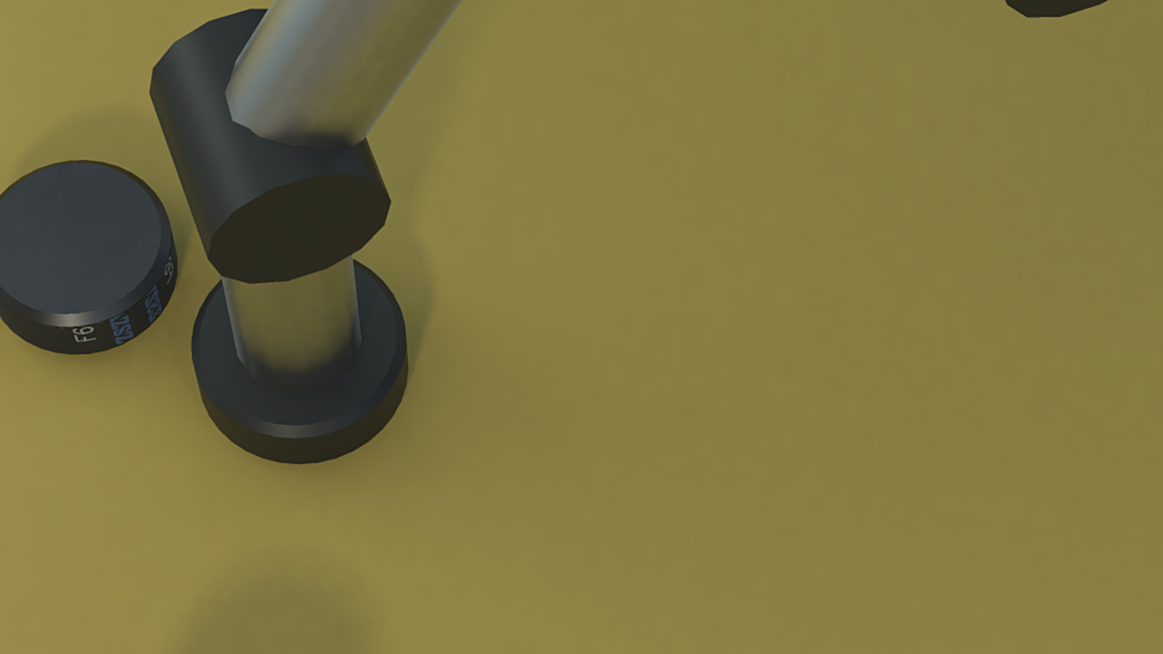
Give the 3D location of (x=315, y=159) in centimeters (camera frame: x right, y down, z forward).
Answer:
(-9.6, -6.1, 89.8)

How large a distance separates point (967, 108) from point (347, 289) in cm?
33.7

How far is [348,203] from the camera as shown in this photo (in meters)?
0.919

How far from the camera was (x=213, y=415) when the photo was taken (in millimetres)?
1081

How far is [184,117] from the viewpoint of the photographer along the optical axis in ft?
3.015

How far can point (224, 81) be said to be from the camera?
2.992 feet

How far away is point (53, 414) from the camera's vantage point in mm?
1095

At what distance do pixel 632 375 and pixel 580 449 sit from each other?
4.4 cm

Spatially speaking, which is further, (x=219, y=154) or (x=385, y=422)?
(x=385, y=422)

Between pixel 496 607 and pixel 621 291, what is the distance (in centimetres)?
16.3

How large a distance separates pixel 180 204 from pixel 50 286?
3.40 inches

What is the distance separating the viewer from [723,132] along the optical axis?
1.174 meters

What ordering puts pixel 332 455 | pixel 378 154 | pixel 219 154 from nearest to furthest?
pixel 219 154, pixel 332 455, pixel 378 154

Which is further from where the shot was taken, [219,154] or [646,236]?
[646,236]

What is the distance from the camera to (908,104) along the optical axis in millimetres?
1184

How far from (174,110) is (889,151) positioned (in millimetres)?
386

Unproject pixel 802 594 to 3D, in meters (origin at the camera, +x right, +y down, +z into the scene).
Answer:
(0.095, 0.115, 1.066)

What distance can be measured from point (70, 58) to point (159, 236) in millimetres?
134

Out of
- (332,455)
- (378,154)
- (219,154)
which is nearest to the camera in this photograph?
(219,154)

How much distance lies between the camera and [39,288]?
3.558 feet

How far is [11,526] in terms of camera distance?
107.0cm

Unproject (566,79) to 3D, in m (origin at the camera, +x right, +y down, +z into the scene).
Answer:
(-0.007, -0.118, 1.185)

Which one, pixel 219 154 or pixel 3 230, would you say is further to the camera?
pixel 3 230
